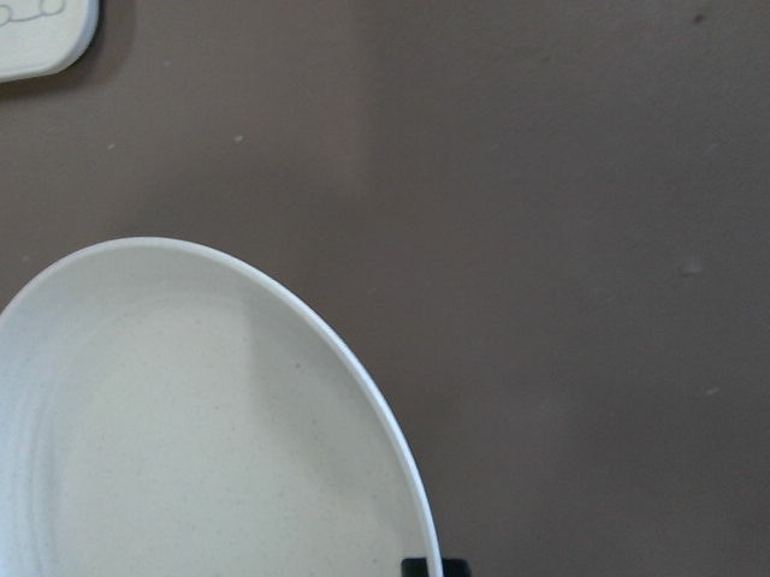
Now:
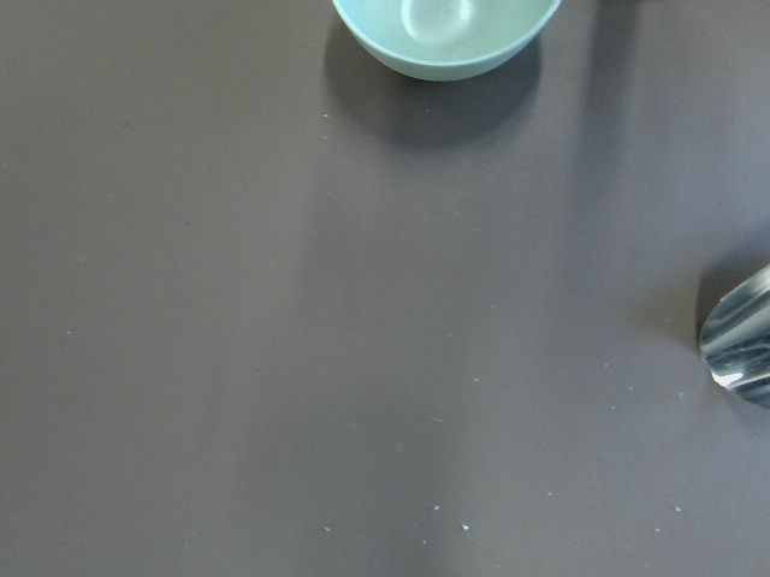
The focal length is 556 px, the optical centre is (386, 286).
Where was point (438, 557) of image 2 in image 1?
out of view
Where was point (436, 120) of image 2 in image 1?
out of view
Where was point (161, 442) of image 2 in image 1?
out of view
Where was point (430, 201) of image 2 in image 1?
out of view
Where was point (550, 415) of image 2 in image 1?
out of view
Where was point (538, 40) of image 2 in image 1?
out of view
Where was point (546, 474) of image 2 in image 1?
out of view
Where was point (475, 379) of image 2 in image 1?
out of view
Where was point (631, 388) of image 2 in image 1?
out of view
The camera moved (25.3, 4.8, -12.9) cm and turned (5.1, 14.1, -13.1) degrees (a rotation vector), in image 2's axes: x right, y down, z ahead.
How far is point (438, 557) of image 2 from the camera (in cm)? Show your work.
Same point in image 1: out of view, so can't triangulate
Estimated depth ≈ 31.3 cm
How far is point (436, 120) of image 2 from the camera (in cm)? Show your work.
Same point in image 1: out of view, so can't triangulate
Estimated depth ≈ 34.1 cm
